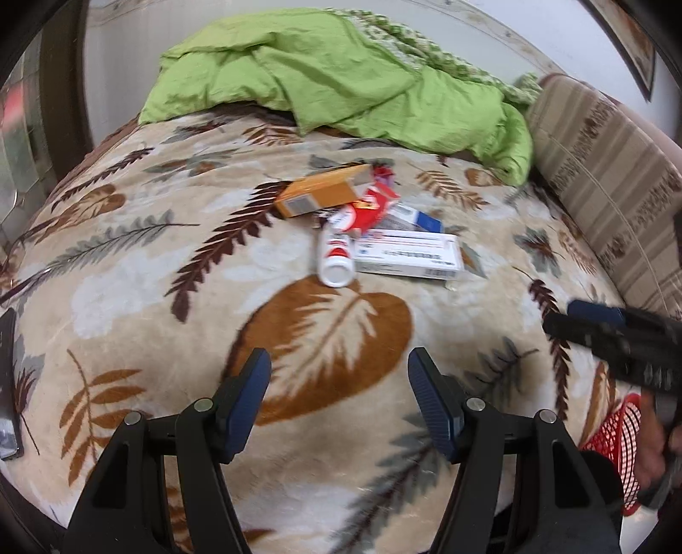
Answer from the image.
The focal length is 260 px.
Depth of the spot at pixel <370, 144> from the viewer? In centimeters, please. It's roughly 49.5 centimeters from the lens.
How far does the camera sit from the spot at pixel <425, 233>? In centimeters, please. 26.2 centimeters, roughly.
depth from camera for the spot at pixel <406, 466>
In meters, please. That's 0.136 meters.
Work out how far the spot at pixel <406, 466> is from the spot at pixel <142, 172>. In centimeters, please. Roughly 49.1 centimeters in a straight line.
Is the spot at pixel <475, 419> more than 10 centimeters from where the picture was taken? Nope.
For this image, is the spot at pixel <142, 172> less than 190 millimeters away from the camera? Nope.
